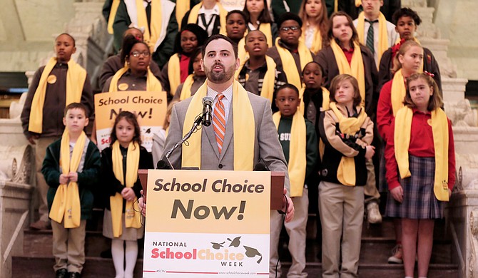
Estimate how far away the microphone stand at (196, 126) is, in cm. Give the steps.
Edge pixels: (207, 113), (160, 169)
True size across the view ~ 37.2 cm
Size in the image = sqrt((207 - 160)**2 + (169 - 113)**2) = 73 px
Focal length ~ 790 px
Depth = focal length * true size / size in the image = 790 * 37.2 / 73 = 402.6 cm
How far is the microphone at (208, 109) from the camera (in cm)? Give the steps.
Edge pixels: (208, 95), (208, 126)
True size across the view ~ 15.7 cm
Size in the image = 126 - 95 = 31 px
Depth = focal length * true size / size in the image = 790 * 15.7 / 31 = 400.1 cm
